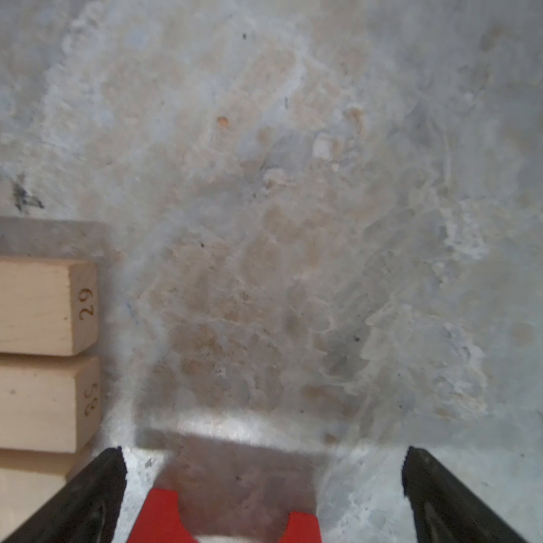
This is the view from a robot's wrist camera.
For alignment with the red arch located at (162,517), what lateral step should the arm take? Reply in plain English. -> Estimate: 3.1 centimeters left.
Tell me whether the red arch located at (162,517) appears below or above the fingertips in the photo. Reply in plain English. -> In the photo, the red arch located at (162,517) is below the fingertips.
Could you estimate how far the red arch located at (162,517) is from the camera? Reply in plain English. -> Somewhere near 9.8 centimeters.
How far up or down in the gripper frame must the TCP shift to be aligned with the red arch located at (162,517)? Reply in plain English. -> Looks like 1.8 centimeters down.
